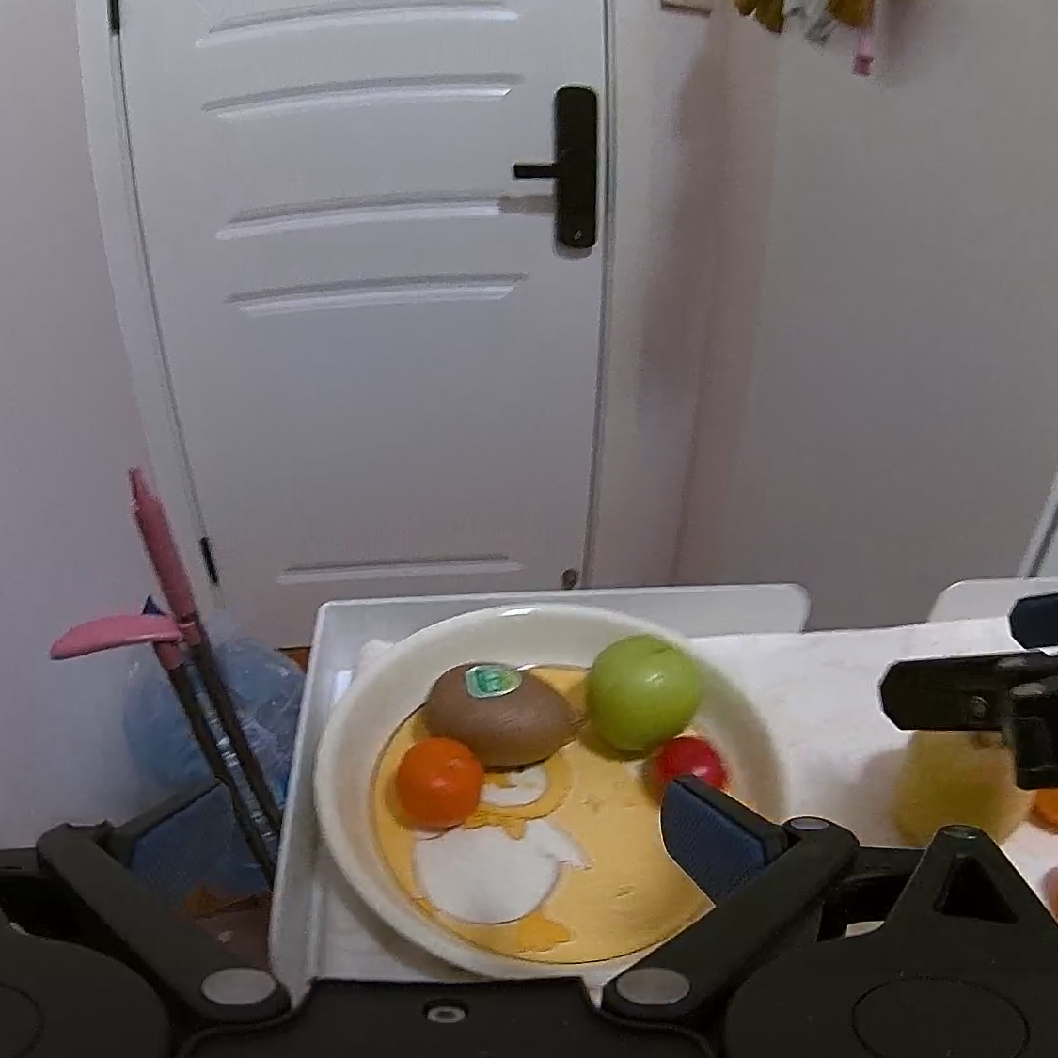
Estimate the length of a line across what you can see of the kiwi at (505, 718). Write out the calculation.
Actual span ~ 6.0 cm
Endpoints: (438, 678), (556, 749)
Span in pixels = sqrt((556 - 438)**2 + (749 - 678)**2) = 138 px
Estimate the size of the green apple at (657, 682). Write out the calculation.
Actual span ~ 5.3 cm
Endpoints: (589, 717), (696, 663)
Span in pixels = sqrt((696 - 589)**2 + (717 - 663)**2) = 120 px
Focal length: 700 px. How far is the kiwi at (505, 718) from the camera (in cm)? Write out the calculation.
Depth = focal length * actual span / span in pixels = 700 * 6.0 / 138 = 30.4 cm
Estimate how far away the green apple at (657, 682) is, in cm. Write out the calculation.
Depth = focal length * actual span / span in pixels = 700 * 5.3 / 120 = 30.9 cm
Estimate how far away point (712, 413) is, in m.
1.13
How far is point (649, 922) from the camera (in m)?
0.24
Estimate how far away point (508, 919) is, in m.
0.25
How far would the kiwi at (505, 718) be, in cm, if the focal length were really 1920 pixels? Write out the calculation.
Depth = focal length * actual span / span in pixels = 1920 * 6.0 / 138 = 83.5 cm
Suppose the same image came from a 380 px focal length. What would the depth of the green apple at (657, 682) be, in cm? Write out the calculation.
Depth = focal length * actual span / span in pixels = 380 * 5.3 / 120 = 16.8 cm
